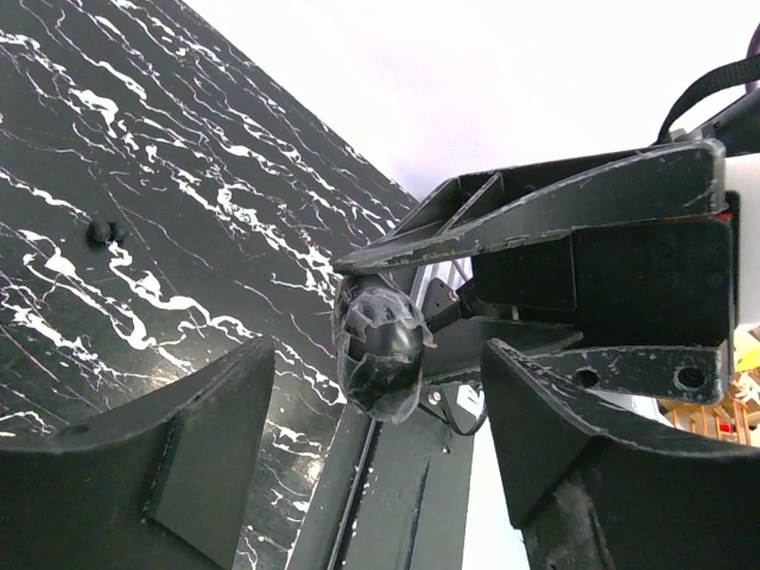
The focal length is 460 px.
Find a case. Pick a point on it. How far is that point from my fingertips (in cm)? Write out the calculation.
Where the fingertips would meet: at (375, 349), depth ≈ 14.9 cm
Case: at (381, 344), depth ≈ 12.5 cm
Ahead = object depth - fingertip depth = 12.5 - 14.9 = -2.4 cm
Right of the fingertips ≈ 0.2 cm
Down from the fingertips ≈ -0.4 cm
Distance = √(ahead² + right² + down²) = √((-2.4)² + 0.2² + (-0.4)²) = 2.4 cm
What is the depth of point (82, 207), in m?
0.370
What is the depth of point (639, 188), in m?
0.142
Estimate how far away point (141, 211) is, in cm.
40.3
